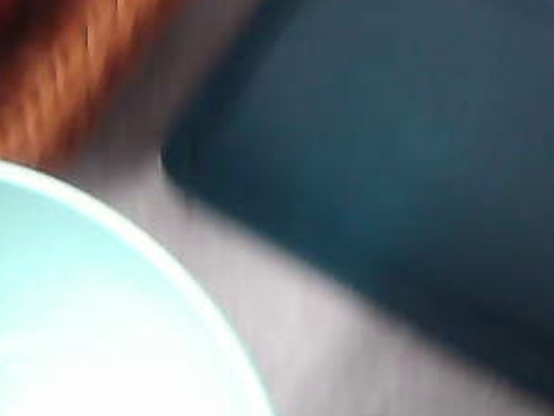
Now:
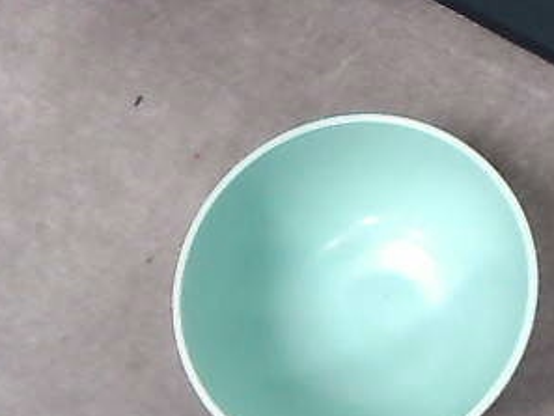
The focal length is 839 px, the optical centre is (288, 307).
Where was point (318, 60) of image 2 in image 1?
hidden
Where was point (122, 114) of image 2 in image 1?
out of view
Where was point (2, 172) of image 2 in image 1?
out of view
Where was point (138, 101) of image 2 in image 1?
out of view
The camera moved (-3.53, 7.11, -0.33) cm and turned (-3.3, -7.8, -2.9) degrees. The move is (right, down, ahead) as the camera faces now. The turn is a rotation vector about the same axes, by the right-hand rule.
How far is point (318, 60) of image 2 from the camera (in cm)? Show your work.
In image 1: hidden, so can't triangulate
Depth: about 36.3 cm
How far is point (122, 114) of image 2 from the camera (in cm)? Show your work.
In image 1: out of view, so can't triangulate
Depth: about 38.7 cm
